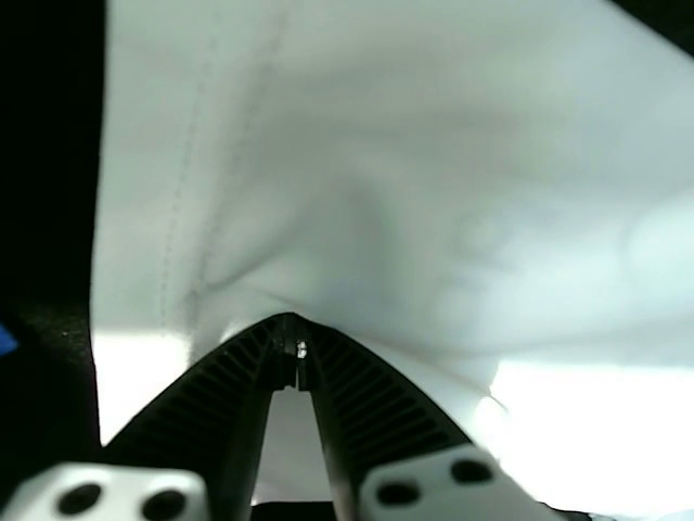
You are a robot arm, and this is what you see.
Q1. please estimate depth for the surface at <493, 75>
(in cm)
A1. 11.1

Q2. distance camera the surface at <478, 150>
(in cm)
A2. 12.0

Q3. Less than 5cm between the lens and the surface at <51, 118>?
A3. No

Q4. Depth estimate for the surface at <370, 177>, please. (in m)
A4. 0.124

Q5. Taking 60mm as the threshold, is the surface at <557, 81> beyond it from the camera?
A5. Yes

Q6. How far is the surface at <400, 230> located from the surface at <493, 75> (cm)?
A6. 4.3

